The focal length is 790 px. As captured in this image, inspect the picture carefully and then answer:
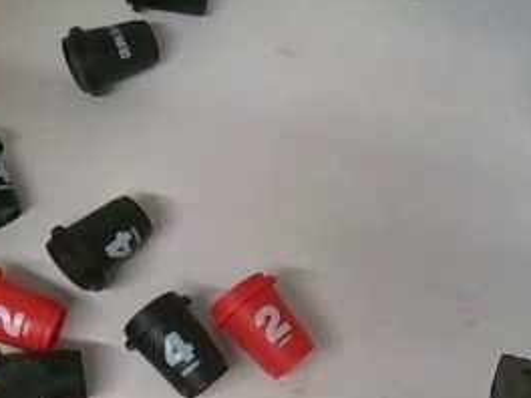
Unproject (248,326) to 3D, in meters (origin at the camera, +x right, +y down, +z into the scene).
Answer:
(-0.007, 0.056, 0.340)

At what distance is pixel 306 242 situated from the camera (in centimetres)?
38.8

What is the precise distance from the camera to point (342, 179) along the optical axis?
403 mm

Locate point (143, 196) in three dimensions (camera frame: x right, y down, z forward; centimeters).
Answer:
(-6.1, -0.1, 40.1)

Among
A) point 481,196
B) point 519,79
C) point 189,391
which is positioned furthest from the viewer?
point 519,79

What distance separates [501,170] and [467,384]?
114 millimetres

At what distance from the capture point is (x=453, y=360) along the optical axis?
36.1 centimetres

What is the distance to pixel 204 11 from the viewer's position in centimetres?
44.5

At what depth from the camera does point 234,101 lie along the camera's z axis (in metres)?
0.425

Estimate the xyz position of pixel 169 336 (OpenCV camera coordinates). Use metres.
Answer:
(-0.041, 0.060, 0.337)

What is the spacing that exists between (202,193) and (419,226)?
109mm

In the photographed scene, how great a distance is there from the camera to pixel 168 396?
0.355 meters

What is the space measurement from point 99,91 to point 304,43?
0.372 feet

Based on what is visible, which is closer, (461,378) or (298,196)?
(461,378)

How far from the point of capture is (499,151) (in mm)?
409

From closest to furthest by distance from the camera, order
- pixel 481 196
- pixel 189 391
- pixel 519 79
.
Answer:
1. pixel 189 391
2. pixel 481 196
3. pixel 519 79

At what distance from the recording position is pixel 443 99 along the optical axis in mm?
424

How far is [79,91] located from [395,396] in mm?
229

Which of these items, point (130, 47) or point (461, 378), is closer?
point (461, 378)

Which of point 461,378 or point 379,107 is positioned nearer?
point 461,378

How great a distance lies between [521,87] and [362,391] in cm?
18.7

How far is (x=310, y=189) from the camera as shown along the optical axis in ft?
1.315

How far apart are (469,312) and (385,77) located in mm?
136
